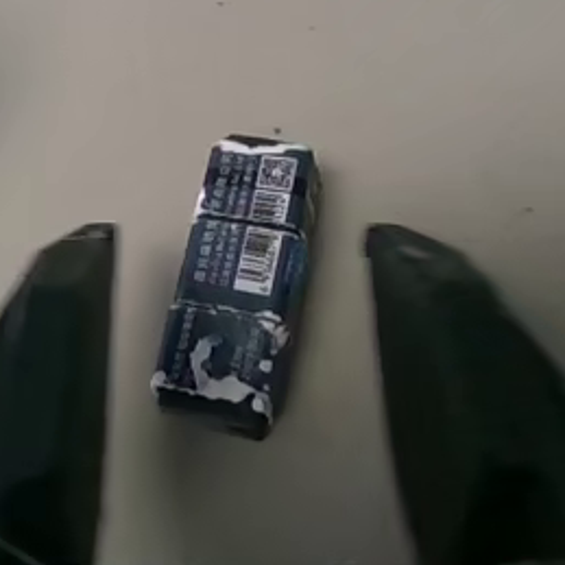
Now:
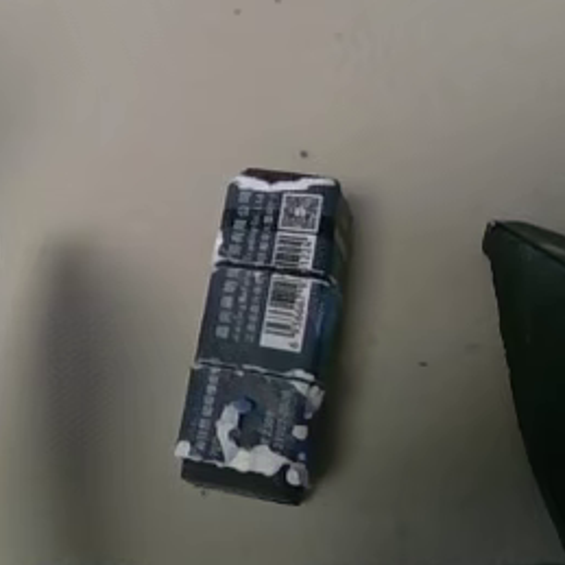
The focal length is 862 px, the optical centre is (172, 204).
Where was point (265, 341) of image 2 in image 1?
[238, 285]
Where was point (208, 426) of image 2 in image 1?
[182, 358]
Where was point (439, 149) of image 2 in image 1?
[401, 131]
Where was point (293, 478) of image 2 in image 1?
[257, 406]
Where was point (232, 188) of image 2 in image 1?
[215, 150]
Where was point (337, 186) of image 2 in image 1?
[310, 152]
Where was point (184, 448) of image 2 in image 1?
[160, 377]
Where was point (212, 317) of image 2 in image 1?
[191, 263]
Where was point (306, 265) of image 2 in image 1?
[279, 219]
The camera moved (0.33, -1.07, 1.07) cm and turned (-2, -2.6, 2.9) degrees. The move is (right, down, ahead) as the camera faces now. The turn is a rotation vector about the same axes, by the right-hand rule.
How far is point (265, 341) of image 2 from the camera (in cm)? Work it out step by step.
Same point in image 1: (238, 285)
Lens distortion: small
Without the rotation = (238, 285) rotated by (2, 2.6, -2.9) degrees = (281, 251)
Parallax in y = 251 - 341 = -90 px
Pixels from centre = 251 - 204 = 47 px
Depth = (focal length * move down - pixels from centre * move ahead) / parallax = (862 * (-1.07) - 47 * 1.07) / (-90) = (-922.34 - 50.29) / (-90) = -972.63 / (-90) = 10.8 cm
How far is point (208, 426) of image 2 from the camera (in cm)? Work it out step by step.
Same point in image 1: (182, 358)
Lens distortion: small
Without the rotation = (182, 358) rotated by (2, 2.6, -2.9) degrees = (228, 326)
Parallax in y = 326 - 426 = -100 px
Pixels from centre = 326 - 204 = 122 px
Depth = (focal length * move down - pixels from centre * move ahead) / parallax = (862 * (-1.07) - 122 * 1.07) / (-100) = (-922.34 - 130.54) / (-100) = -1052.88 / (-100) = 10.5 cm
